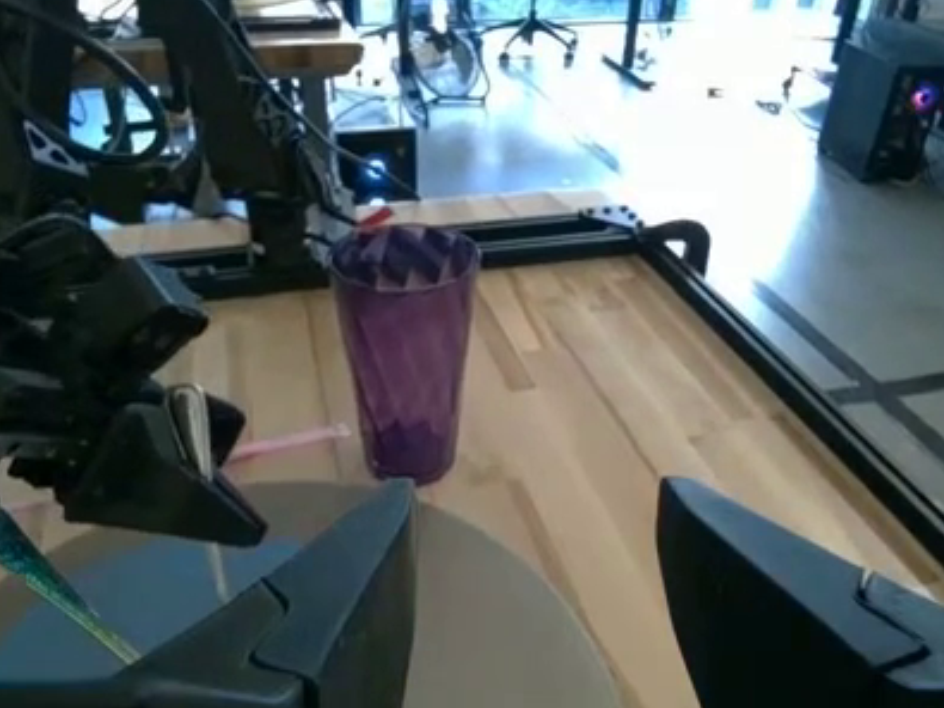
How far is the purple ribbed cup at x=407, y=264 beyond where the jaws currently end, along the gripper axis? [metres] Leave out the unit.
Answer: 0.394
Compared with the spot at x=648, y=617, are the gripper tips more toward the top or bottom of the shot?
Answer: top
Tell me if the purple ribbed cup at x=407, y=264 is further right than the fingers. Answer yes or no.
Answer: no
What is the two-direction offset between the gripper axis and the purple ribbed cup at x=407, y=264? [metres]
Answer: left 0.057; down 0.046
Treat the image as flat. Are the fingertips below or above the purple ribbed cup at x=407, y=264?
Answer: below
